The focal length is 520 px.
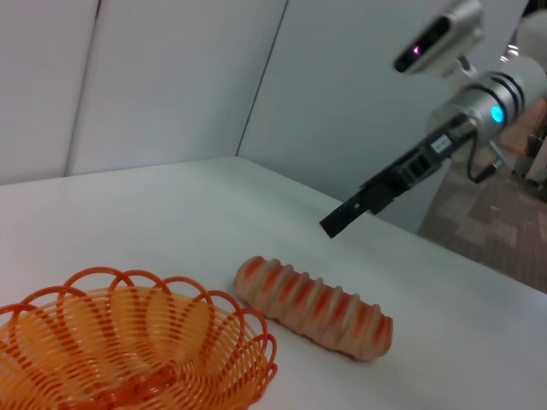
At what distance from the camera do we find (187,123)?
75.5cm

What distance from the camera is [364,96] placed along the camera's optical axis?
2.789 feet

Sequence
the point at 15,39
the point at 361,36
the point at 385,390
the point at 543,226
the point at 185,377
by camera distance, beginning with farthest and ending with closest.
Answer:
the point at 543,226, the point at 361,36, the point at 15,39, the point at 385,390, the point at 185,377

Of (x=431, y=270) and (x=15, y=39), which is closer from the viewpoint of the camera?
(x=15, y=39)

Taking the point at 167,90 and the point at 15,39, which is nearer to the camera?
the point at 15,39

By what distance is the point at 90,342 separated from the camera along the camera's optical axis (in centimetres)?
31.7

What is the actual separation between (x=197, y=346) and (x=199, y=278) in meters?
0.123

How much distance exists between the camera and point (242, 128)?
908mm

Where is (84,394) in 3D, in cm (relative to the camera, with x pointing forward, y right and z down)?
(29.1, -10.1, 10.3)

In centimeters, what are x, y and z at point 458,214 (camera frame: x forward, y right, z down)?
(308.6, 112.3, 4.3)

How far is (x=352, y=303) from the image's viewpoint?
42.9 centimetres

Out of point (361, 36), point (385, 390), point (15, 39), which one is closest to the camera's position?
point (385, 390)

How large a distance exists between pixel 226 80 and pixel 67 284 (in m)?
0.545

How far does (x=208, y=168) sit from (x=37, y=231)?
376mm

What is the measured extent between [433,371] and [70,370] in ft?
0.966

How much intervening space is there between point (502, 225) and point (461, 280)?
276.8cm

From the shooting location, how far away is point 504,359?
50.9 centimetres

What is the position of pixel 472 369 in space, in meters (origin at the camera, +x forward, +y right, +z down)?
(0.469, 0.182, 0.145)

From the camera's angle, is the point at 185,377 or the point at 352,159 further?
the point at 352,159

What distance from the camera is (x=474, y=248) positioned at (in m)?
2.548

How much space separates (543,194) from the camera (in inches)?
171.49

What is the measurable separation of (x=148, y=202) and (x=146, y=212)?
2.7 cm

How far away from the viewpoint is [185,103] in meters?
0.733
